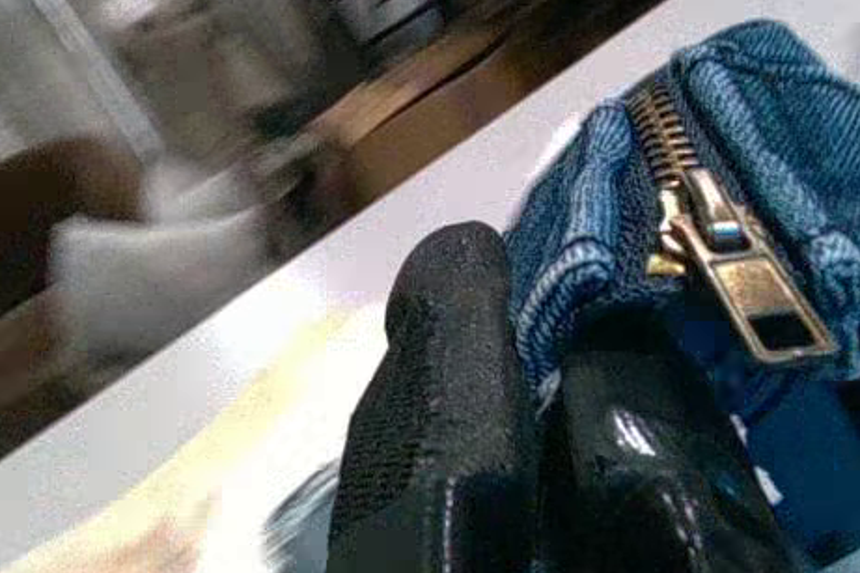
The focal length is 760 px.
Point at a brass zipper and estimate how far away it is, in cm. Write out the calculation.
Pixel: (709, 230)
Endpoints: (659, 276), (751, 212)
Size in pixels = √((751 - 659)² + (276 - 212)²) = 112 px
Actual size ≈ 1.1 cm
Depth = focal length · actual size / size in pixels = 760 · 1.1 / 112 = 7.5 cm
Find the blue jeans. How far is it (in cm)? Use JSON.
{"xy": [849, 211], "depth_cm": 7.5}
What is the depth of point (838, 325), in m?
0.065
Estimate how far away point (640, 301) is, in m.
0.069
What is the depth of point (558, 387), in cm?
6.6
